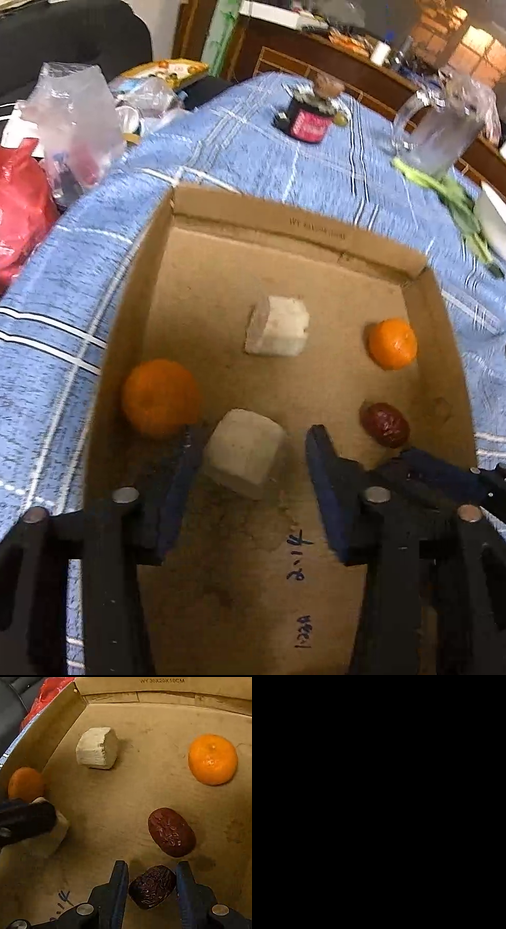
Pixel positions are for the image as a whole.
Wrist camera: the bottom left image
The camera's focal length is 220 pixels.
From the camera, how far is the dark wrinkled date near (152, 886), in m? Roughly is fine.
0.11 m.
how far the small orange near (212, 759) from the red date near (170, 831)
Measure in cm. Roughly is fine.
5 cm.
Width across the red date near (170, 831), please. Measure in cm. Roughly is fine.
2 cm.
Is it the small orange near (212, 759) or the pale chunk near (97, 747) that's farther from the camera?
The pale chunk.
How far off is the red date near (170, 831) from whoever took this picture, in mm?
122 mm.
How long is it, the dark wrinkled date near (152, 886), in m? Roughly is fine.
0.03 m.
